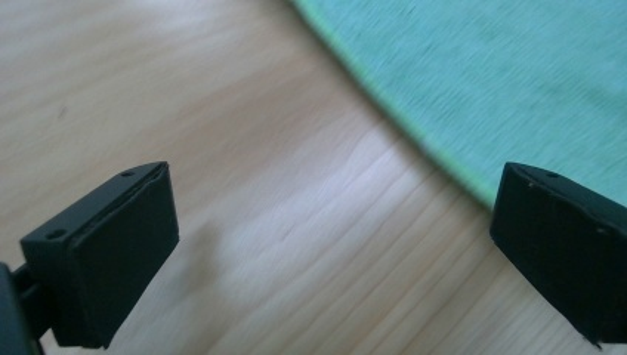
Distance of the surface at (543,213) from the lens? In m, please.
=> That's 0.071 m.
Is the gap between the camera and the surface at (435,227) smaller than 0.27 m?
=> Yep.
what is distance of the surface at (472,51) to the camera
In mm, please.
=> Depth: 157 mm.
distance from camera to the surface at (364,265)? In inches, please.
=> It's roughly 4.4 in from the lens.
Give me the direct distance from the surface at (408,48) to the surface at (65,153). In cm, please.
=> Approximately 15.5 cm.
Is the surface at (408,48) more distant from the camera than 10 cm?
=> Yep.
